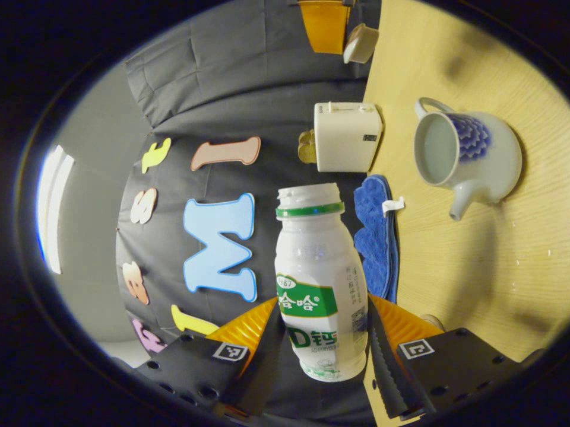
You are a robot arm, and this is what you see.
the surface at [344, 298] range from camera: 8.7 cm.
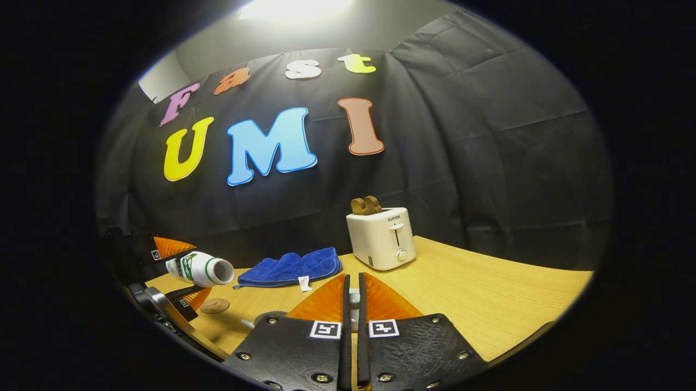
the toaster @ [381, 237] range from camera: 39.4 cm.
